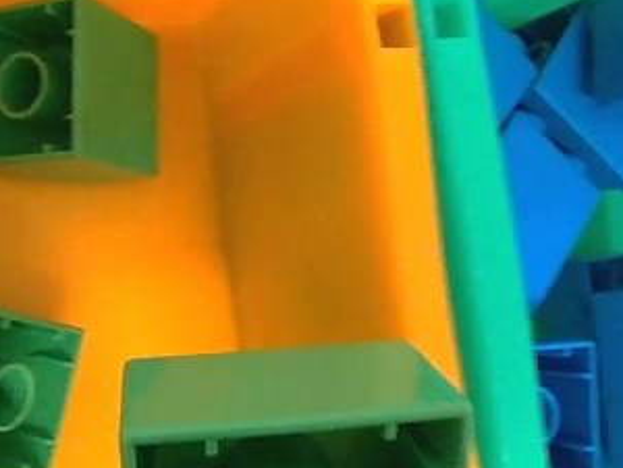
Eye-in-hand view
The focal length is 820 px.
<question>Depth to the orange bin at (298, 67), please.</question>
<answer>5.9 inches</answer>
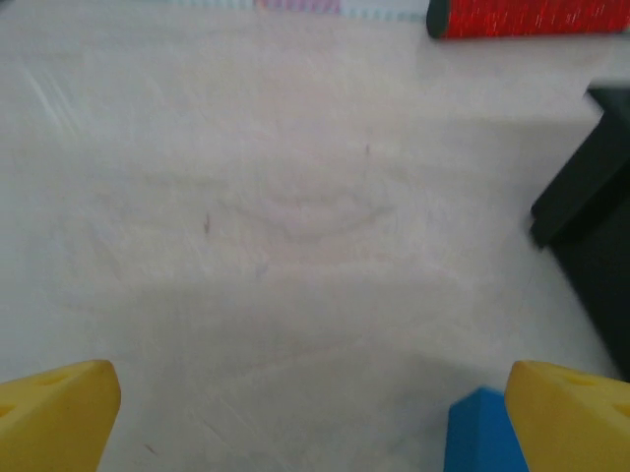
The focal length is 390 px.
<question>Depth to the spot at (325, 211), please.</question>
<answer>8.6 inches</answer>
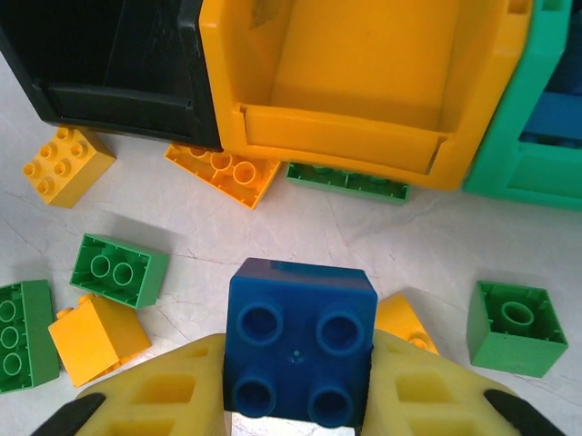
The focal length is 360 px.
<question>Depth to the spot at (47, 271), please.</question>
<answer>9.5 inches</answer>
